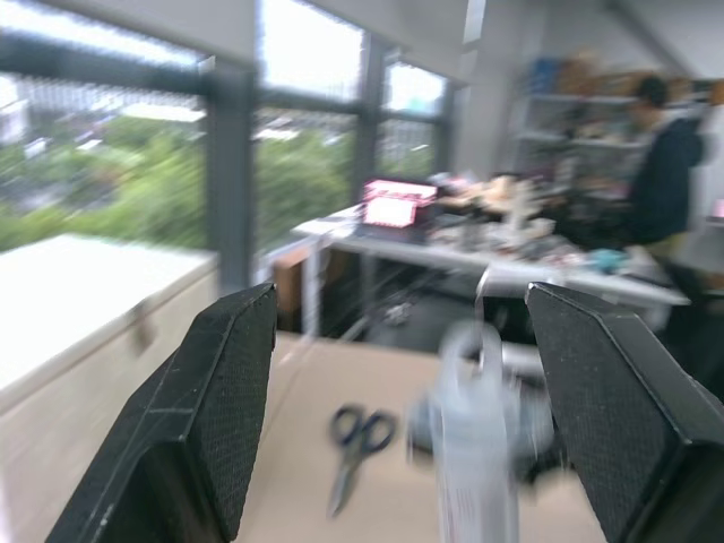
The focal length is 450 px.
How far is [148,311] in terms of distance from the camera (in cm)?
41.2

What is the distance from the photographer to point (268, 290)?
4.02 inches

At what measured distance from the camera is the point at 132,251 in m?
0.518

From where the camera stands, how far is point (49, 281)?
1.390ft

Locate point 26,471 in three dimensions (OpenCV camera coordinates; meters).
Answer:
(-0.231, 0.137, 0.299)

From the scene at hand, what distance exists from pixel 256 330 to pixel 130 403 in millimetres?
28

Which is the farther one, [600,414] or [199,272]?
[199,272]

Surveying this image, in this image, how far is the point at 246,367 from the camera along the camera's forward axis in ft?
0.255

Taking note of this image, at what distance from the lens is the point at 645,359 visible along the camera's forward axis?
6.6 centimetres

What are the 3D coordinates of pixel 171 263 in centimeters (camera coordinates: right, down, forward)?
(-21.6, -0.9, 49.6)

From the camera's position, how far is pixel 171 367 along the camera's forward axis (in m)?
0.066

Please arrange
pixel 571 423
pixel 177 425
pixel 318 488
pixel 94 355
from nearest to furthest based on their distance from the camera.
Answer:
pixel 177 425 < pixel 571 423 < pixel 94 355 < pixel 318 488

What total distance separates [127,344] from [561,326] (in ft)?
1.288

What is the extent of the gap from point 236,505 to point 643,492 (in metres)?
0.061

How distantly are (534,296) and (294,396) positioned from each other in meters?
0.507

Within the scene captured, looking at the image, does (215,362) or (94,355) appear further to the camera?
(94,355)

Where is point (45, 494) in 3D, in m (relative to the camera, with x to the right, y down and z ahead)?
(-0.232, 0.163, 0.319)

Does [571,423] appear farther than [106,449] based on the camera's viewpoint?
Yes

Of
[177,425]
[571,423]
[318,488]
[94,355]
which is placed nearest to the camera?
[177,425]

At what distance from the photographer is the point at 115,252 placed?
51.0 cm

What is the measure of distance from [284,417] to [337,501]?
0.133 meters

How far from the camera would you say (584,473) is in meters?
0.077
